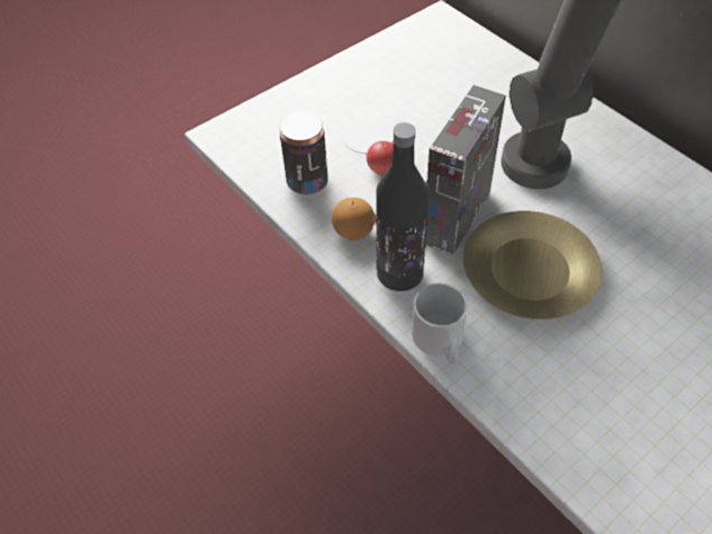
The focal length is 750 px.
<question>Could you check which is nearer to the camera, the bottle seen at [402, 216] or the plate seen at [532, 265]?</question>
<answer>the bottle</answer>
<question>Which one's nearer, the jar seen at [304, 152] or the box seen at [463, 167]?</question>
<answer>the box</answer>
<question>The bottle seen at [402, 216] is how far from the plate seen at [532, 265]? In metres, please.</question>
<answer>~0.28 m</answer>
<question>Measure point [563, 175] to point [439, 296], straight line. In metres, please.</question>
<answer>~0.36 m</answer>
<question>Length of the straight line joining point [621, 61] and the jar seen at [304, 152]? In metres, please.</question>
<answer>~0.63 m</answer>
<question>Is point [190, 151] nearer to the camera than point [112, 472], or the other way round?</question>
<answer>point [112, 472]</answer>
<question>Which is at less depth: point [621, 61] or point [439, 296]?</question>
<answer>point [439, 296]</answer>
